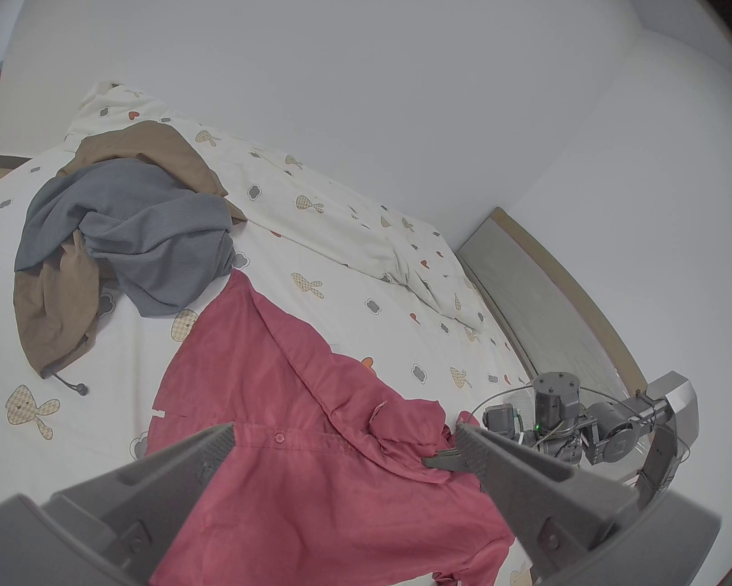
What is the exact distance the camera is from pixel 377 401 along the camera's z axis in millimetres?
360

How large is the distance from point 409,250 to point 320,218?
370 millimetres

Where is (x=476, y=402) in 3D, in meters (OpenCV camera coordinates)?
(0.294, 0.279, 0.553)

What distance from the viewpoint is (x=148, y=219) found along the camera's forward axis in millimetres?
217

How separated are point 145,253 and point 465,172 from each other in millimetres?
1350

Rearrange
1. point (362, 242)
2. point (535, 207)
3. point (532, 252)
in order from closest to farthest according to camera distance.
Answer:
point (362, 242) < point (532, 252) < point (535, 207)

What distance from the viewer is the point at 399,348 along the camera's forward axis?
20.81 inches

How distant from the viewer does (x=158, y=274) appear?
24.2cm

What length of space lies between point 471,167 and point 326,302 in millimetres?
1127

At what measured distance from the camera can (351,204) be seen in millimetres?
874

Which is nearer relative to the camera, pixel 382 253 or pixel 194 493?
pixel 194 493

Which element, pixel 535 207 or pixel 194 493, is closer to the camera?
pixel 194 493

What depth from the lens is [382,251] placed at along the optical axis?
0.69 m

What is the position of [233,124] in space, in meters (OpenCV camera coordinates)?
(-0.492, -0.672, 0.725)

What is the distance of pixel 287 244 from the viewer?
0.57 metres

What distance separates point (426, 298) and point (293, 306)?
1.514 feet

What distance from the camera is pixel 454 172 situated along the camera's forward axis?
1.12 metres

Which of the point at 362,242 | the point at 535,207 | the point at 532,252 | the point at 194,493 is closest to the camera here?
the point at 194,493

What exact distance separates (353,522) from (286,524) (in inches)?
3.50

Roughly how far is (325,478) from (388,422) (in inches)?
4.83

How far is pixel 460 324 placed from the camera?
81.4cm

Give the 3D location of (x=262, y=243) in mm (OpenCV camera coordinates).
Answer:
(-235, -116, 506)

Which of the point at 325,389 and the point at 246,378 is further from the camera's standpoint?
the point at 325,389
